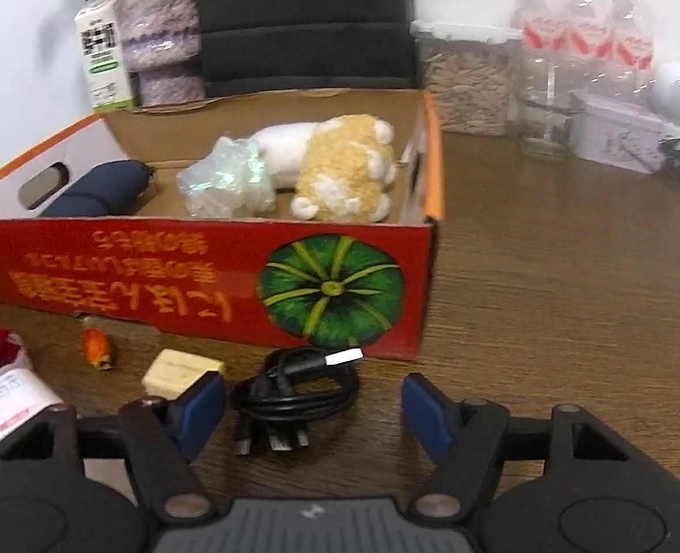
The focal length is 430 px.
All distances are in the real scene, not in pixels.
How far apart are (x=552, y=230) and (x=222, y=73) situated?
0.411 metres

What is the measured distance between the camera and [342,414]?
0.167 metres

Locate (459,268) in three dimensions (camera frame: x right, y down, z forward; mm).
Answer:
(71, -5, 245)

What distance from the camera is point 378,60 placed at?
1.373 ft

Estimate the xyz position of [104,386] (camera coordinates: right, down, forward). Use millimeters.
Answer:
(-112, 53, 177)

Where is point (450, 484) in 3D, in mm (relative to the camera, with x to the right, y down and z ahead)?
(19, 34, 63)

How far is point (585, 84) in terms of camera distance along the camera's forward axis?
1.279 ft

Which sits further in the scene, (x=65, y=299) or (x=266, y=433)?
(x=65, y=299)

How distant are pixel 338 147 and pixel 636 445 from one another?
9.21 inches

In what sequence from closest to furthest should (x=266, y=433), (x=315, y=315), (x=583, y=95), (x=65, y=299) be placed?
(x=266, y=433)
(x=315, y=315)
(x=65, y=299)
(x=583, y=95)

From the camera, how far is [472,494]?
6.0 centimetres

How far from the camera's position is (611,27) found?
373 millimetres

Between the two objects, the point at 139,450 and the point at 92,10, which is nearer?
the point at 139,450

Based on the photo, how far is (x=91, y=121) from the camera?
1.184ft

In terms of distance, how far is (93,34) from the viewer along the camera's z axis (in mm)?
474

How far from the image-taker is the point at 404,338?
0.178 metres

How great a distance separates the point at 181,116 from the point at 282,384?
312 millimetres

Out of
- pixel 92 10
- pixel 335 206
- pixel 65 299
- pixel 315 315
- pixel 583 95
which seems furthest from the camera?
pixel 92 10

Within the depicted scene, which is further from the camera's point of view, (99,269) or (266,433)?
(99,269)

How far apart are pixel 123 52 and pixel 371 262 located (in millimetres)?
526

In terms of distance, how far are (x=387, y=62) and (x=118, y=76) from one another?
395mm

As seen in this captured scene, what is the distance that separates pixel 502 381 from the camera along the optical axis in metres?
0.176

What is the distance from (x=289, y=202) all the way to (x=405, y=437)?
20.7cm
